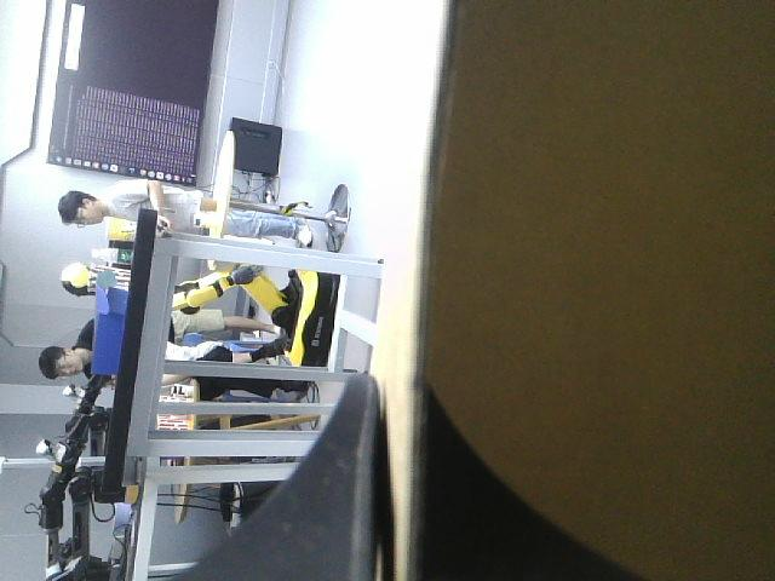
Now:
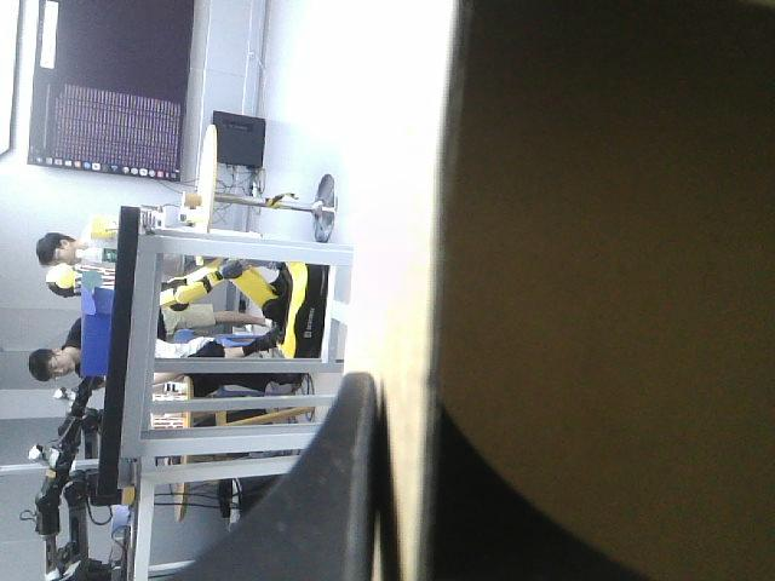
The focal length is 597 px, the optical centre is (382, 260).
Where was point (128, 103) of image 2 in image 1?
[149, 107]
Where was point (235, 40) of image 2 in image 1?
[256, 49]
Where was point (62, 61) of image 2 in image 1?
[86, 63]
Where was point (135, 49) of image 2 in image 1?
[157, 54]
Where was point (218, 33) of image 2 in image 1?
[240, 41]
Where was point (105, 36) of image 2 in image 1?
[129, 41]
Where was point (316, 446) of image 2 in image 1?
on the gripper
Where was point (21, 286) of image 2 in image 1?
[34, 283]
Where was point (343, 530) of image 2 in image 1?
on the gripper
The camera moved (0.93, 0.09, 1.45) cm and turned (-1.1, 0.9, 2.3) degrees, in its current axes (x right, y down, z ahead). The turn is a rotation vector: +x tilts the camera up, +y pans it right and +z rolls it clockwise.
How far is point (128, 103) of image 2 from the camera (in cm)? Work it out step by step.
In image 1: (149, 107)
Lens distortion: small
With the camera's turn undone = (149, 107) rotated by (1.1, -0.9, -2.3) degrees = (131, 104)
Disparity in x = 131 − 128 = 3 px, too small to triangulate
Estimated depth ≈ 453.9 cm
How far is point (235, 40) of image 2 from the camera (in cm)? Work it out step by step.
In image 1: (256, 49)
Lens distortion: small
With the camera's turn undone = (256, 49) rotated by (1.1, -0.9, -2.3) degrees = (237, 41)
Disparity in x = 237 − 235 = 2 px, too small to triangulate
Estimated depth ≈ 477.7 cm
